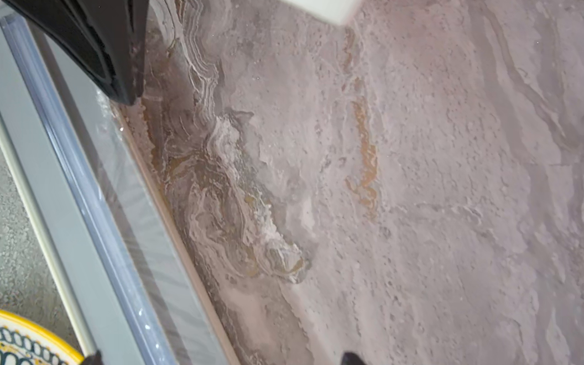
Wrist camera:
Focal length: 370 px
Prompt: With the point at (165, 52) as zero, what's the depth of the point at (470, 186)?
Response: about 3.7 cm

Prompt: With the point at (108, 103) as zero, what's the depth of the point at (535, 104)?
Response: about 13.1 cm

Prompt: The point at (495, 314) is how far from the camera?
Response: about 25.2 cm

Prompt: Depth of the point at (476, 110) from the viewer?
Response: about 27.5 cm

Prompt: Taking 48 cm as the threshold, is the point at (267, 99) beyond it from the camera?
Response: no

